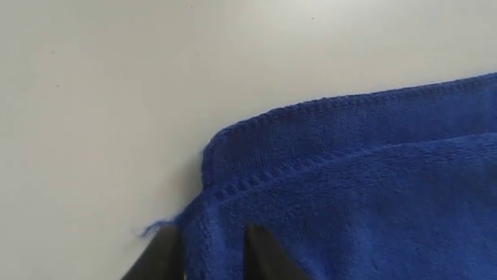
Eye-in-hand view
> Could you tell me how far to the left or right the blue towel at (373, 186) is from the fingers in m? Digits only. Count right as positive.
+0.06
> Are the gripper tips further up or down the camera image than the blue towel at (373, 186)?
down
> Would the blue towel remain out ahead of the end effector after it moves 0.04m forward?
yes
